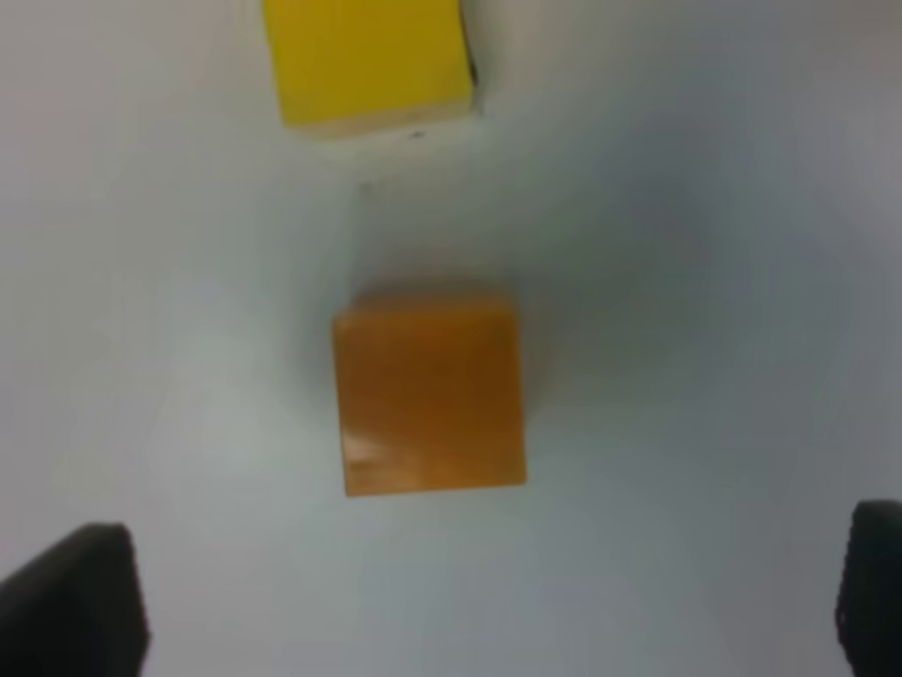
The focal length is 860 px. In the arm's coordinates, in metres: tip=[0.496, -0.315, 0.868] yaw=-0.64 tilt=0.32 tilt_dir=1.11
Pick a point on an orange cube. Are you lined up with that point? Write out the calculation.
Orange cube: pixel (427, 367)
Going straight down, the gripper lands at: (473, 452)
Gap right in the image: about -0.010 m
Gap up in the image: about 0.019 m
Image right, in the arm's axes = (cos(yaw), sin(yaw)) = (cos(-0.64), sin(-0.64)) = (0.802, -0.597)
Image up, in the arm's axes = (-sin(yaw), cos(yaw)) = (0.597, 0.802)
Move = gap right * image right + gap up * image up = -0.010 * (0.802, -0.597) + 0.019 * (0.597, 0.802) = (0.003, 0.021) m
Target = tip + move = (0.496, -0.315) + (0.003, 0.021) = (0.499, -0.294) m
Length of the move = sqrt(0.003^2 + 0.021^2) = 0.021 m
Lined up (within 0.02 m)? 0.021 >= 0.02, so no
